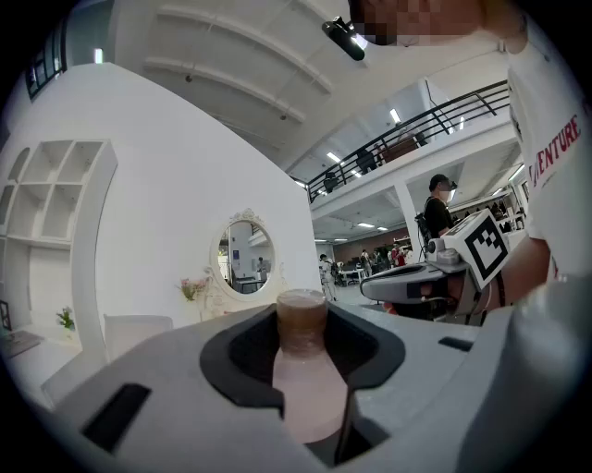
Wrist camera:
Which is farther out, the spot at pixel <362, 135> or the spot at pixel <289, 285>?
The spot at pixel <362, 135>

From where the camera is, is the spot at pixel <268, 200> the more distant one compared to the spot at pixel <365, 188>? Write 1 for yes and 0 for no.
0

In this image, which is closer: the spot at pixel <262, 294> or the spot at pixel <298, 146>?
The spot at pixel <262, 294>

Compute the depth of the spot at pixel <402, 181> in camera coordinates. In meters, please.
2.25 meters

